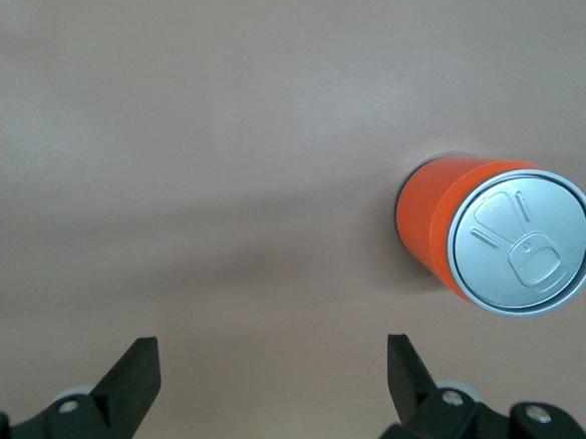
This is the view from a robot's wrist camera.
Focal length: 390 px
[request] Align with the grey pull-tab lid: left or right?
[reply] right
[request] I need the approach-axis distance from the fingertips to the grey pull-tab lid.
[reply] 0.254 m
